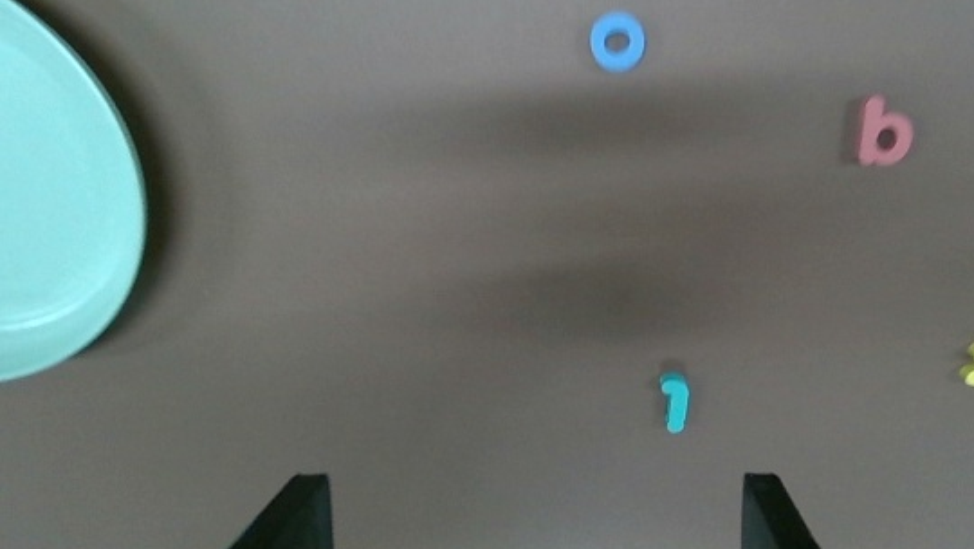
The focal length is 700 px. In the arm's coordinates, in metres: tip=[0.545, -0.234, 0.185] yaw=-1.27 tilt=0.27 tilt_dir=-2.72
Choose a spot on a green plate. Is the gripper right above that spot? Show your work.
Green plate: pixel (69, 167)
Going straight down, the gripper lands at: (547, 215)
Error right in the picture ≈ -0.220 m
Error up in the picture ≈ 0.033 m
Picture right, in the arm's axes = (cos(yaw), sin(yaw)) = (cos(-1.27), sin(-1.27)) = (0.296, -0.955)
Picture up, in the arm's axes = (-sin(yaw), cos(yaw)) = (0.955, 0.296)
Move = error right * picture right + error up * picture up = -0.220 * (0.296, -0.955) + 0.033 * (0.955, 0.296) = (-0.034, 0.220) m
New position = tip + move = (0.545, -0.234) + (-0.034, 0.220) = (0.511, -0.014) m
Length of the move = sqrt((-0.034)^2 + 0.220^2) = 0.223 m
Lined up (within 0.02 m)? 0.223 >= 0.02, so no
